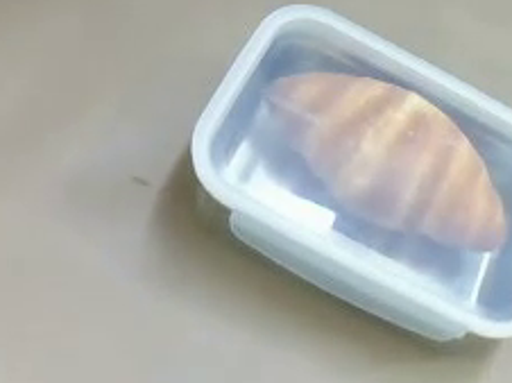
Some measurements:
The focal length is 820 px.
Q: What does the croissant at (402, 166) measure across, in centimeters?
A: Something like 7.1 centimeters.
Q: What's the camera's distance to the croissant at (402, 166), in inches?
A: It's 16.6 inches away.
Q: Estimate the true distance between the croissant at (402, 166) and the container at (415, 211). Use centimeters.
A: Close to 2.4 centimeters.
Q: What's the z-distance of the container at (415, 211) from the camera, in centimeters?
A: Looks like 42.3 centimeters.
